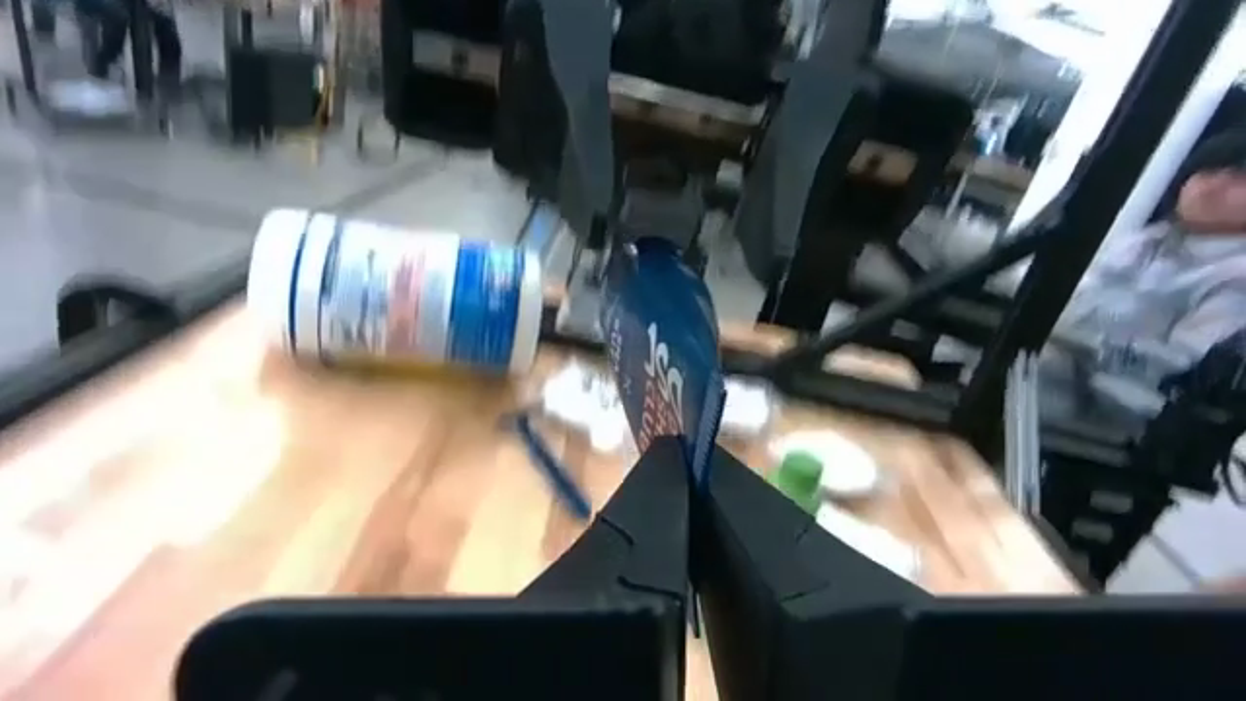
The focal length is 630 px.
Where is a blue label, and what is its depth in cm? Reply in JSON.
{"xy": [491, 263], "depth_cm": 49.7}
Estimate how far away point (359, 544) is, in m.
0.35
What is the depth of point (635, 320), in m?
0.13
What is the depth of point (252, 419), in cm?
42.2
